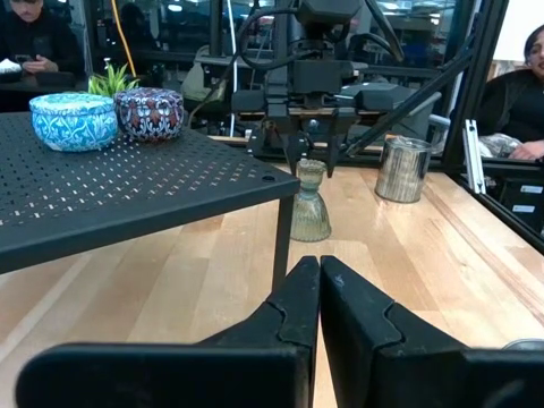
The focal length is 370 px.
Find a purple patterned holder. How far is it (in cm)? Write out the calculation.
Position in the image: (149, 107)
Edge pixels: (149, 88), (149, 141)
Apparent size = 141 − 88 = 53 px
Actual size ≈ 4.7 cm
Depth = focal length × actual size ÷ apparent size = 370 × 4.7 ÷ 53 = 32.8 cm
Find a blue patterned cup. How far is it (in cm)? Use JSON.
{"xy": [73, 117], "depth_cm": 27.9}
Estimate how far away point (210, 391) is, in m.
0.036
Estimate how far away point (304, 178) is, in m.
0.457
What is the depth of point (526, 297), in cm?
38.7
